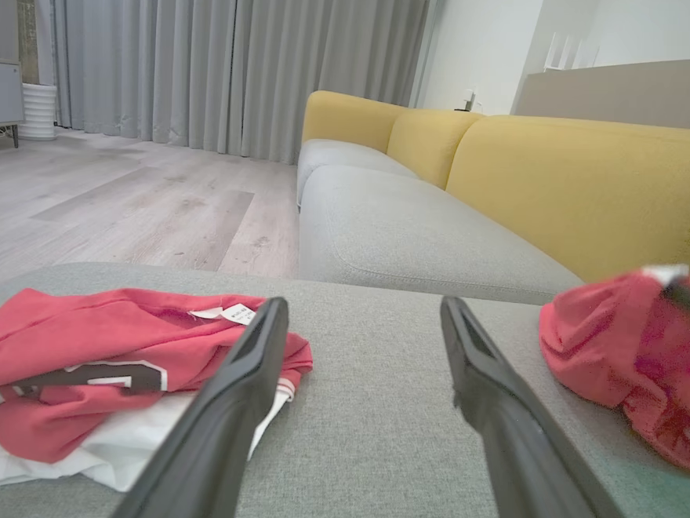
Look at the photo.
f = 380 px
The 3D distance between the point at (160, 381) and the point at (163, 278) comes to 0.2 m.
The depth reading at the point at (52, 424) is 0.2 m.
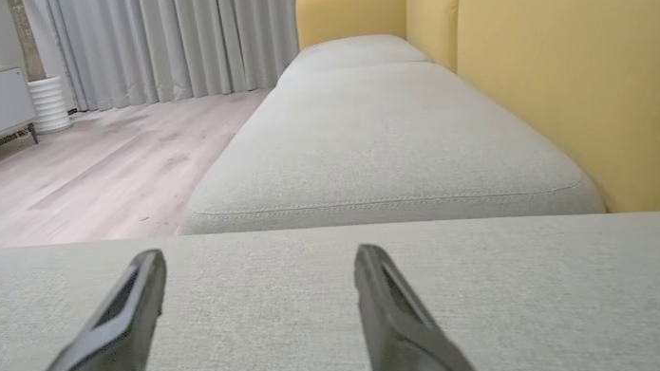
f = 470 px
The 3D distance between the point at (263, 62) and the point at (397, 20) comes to 1.3 m.
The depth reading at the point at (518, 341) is 0.3 m.
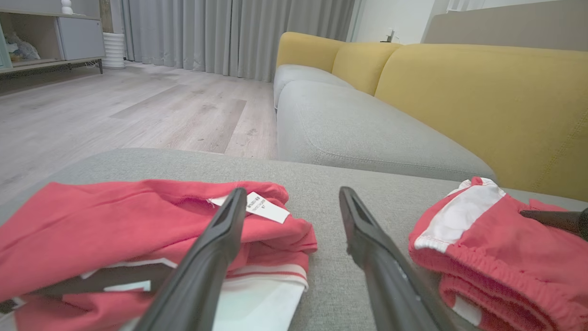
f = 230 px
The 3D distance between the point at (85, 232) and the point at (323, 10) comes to 3.7 m.
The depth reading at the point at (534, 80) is 0.6 m.
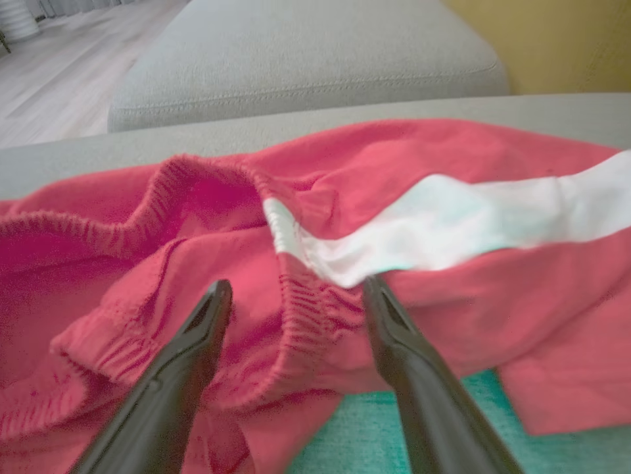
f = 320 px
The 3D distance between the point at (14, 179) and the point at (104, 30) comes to 2.8 m.
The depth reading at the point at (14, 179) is 0.2 m.
